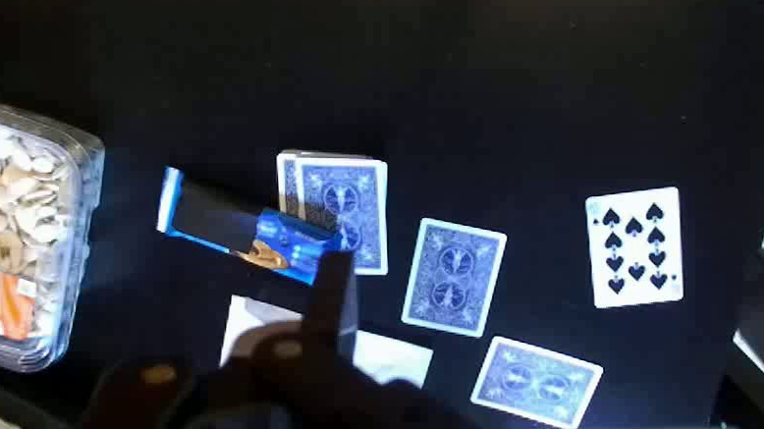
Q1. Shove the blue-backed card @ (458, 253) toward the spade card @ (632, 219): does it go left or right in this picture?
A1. right

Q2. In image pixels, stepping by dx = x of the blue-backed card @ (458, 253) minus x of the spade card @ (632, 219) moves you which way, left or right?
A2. left

